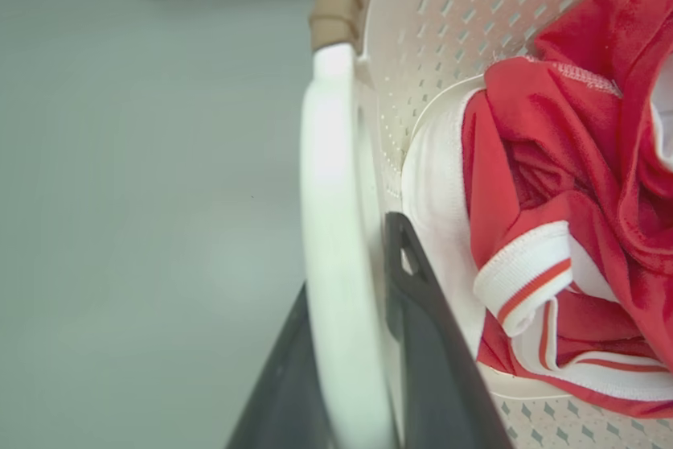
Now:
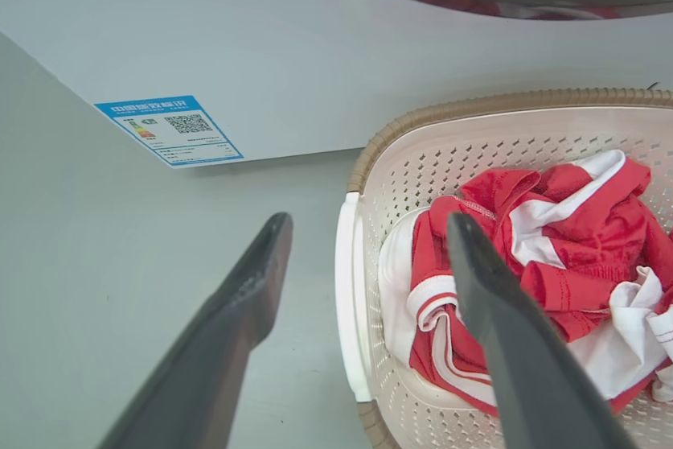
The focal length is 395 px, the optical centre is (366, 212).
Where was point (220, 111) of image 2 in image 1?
out of view
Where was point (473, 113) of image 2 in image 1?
out of view
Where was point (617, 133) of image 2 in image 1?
out of view
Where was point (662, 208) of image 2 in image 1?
out of view
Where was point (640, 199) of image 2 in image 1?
out of view
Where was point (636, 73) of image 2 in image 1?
out of view
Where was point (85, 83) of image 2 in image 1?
out of view
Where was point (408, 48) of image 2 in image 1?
out of view
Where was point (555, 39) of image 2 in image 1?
out of view
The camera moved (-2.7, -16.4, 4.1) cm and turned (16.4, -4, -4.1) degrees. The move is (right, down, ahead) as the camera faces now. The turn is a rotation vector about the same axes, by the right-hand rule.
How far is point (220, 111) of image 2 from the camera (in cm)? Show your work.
In image 1: out of view, so can't triangulate
Depth ≈ 30.0 cm
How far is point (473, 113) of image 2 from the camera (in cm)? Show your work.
In image 1: out of view, so can't triangulate
Depth ≈ 26.3 cm
